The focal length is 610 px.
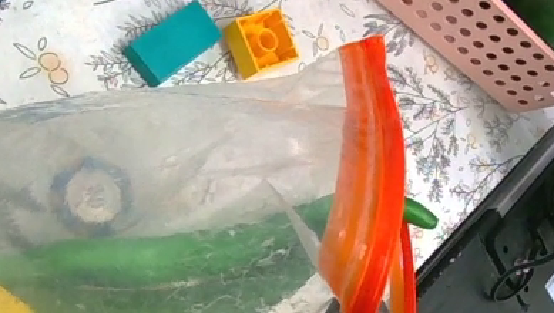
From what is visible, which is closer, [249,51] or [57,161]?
[57,161]

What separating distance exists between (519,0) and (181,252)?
1.106 feet

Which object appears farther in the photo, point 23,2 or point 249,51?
point 249,51

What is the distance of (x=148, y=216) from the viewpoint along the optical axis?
0.311 metres

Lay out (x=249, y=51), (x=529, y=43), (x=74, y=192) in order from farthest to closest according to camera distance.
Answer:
(x=529, y=43)
(x=249, y=51)
(x=74, y=192)

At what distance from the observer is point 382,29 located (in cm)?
44.6

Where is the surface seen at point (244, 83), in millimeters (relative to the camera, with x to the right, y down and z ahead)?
(-18, -42, 376)

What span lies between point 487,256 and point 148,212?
0.901 feet

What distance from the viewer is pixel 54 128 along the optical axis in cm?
31.8

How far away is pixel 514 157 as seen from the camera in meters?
0.500

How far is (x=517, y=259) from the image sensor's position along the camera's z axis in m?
0.468

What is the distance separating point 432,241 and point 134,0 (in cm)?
25.1

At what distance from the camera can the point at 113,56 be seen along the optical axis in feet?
1.140

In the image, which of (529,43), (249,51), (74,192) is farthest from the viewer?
(529,43)

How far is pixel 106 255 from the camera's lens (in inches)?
11.61

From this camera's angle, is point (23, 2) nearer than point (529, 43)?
Yes

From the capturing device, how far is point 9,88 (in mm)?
319

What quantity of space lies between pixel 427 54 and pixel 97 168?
26.3cm

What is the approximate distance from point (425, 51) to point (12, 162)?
29.5cm

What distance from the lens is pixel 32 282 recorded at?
0.925 feet

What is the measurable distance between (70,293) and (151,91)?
11.7 cm

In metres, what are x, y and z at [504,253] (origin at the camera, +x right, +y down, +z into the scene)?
(0.180, 0.076, 0.461)

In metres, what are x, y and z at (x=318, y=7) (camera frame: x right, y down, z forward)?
(0.029, -0.097, 0.421)
